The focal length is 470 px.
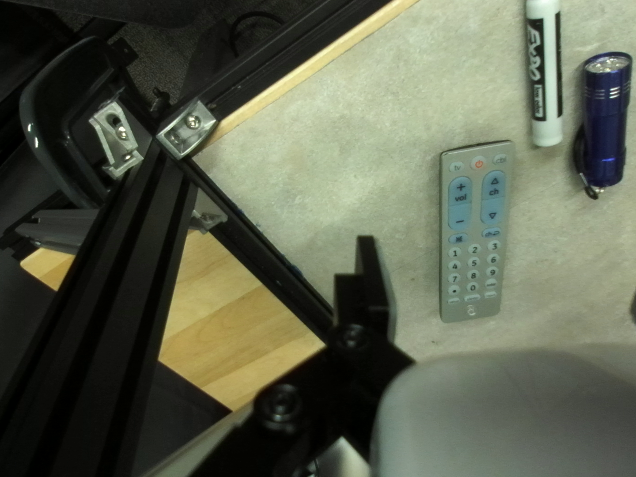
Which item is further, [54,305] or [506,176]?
[506,176]

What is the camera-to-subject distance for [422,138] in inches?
12.37

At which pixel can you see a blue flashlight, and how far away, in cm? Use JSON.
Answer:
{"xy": [603, 124], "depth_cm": 29.8}

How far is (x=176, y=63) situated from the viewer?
112.5 centimetres

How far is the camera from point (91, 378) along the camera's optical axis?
15.7 centimetres

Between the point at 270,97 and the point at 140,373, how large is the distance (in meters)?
0.180

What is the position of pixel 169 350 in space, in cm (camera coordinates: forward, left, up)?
(41.3, 13.0, -9.9)

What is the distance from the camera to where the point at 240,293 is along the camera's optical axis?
382 mm

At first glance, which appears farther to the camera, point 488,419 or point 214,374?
point 214,374

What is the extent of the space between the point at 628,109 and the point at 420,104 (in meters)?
0.144

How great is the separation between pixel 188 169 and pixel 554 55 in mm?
227

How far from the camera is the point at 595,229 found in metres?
0.378

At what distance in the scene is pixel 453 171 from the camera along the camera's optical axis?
0.310 meters

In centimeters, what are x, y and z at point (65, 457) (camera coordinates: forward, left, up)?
(13.5, 7.2, -6.3)

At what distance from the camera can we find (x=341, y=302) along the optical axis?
0.415 ft

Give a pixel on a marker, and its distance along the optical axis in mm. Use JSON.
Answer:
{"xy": [545, 74], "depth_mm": 278}

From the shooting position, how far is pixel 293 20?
26.9cm

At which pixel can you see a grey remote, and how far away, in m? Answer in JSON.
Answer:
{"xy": [476, 235], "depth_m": 0.338}

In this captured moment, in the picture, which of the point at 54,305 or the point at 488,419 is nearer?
the point at 488,419

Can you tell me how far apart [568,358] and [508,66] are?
257 mm
